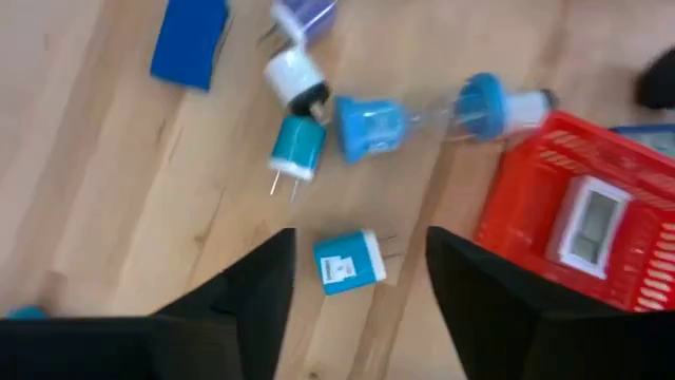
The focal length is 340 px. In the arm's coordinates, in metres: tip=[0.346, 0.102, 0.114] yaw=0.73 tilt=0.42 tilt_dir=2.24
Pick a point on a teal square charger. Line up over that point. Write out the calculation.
Teal square charger: pixel (348, 262)
Going straight down, the gripper lands at: (346, 225)
Error right in the picture ≈ -0.001 m
Error up in the picture ≈ -0.021 m
Picture right, in the arm's axes = (cos(yaw), sin(yaw)) = (cos(0.73), sin(0.73)) = (0.745, 0.667)
Picture up, in the arm's axes = (-sin(yaw), cos(yaw)) = (-0.667, 0.745)
Move = error right × picture right + error up × picture up = -0.001 × (0.745, 0.667) + (-0.021) × (-0.667, 0.745) = (0.013, -0.016) m
Target = tip + move = (0.346, 0.102) + (0.013, -0.016) = (0.359, 0.086) m
Length of the move = √(0.013² + (-0.016)²) = 0.021 m
Already lined up (within 0.02 m)? 0.021 ≥ 0.02, so no
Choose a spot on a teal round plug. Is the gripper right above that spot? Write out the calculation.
Teal round plug: pixel (295, 148)
Going straight down, the gripper lands at: (346, 225)
Error right in the picture ≈ -0.033 m
Error up in the picture ≈ 0.047 m
Picture right, in the arm's axes = (cos(yaw), sin(yaw)) = (cos(0.73), sin(0.73)) = (0.745, 0.667)
Picture up, in the arm's axes = (-sin(yaw), cos(yaw)) = (-0.667, 0.745)
Move = error right × picture right + error up × picture up = -0.033 × (0.745, 0.667) + 0.047 × (-0.667, 0.745) = (-0.056, 0.013) m
Target = tip + move = (0.346, 0.102) + (-0.056, 0.013) = (0.290, 0.115) m
Length of the move = √((-0.056)² + 0.013²) = 0.057 m
Lined up (within 0.02 m)? 0.057 ≥ 0.02, so no
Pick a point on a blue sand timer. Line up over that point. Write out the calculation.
Blue sand timer: pixel (423, 116)
Going straight down, the gripper lands at: (346, 225)
Error right in the picture ≈ 0.054 m
Error up in the picture ≈ 0.077 m
Picture right, in the arm's axes = (cos(yaw), sin(yaw)) = (cos(0.73), sin(0.73)) = (0.745, 0.667)
Picture up, in the arm's axes = (-sin(yaw), cos(yaw)) = (-0.667, 0.745)
Move = error right × picture right + error up × picture up = 0.054 × (0.745, 0.667) + 0.077 × (-0.667, 0.745) = (-0.011, 0.093) m
Target = tip + move = (0.346, 0.102) + (-0.011, 0.093) = (0.335, 0.195) m
Length of the move = √((-0.011)² + 0.093²) = 0.094 m
Already lined up (within 0.02 m)? 0.094 ≥ 0.02, so no
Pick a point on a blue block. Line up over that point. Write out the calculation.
Blue block: pixel (190, 42)
Going straight down, the gripper lands at: (346, 225)
Error right in the picture ≈ -0.101 m
Error up in the picture ≈ 0.116 m
Picture right, in the arm's axes = (cos(yaw), sin(yaw)) = (cos(0.73), sin(0.73)) = (0.745, 0.667)
Picture up, in the arm's axes = (-sin(yaw), cos(yaw)) = (-0.667, 0.745)
Move = error right × picture right + error up × picture up = -0.101 × (0.745, 0.667) + 0.116 × (-0.667, 0.745) = (-0.153, 0.019) m
Target = tip + move = (0.346, 0.102) + (-0.153, 0.019) = (0.193, 0.121) m
Length of the move = √((-0.153)² + 0.019²) = 0.154 m
Already lined up (within 0.02 m)? 0.154 ≥ 0.02, so no
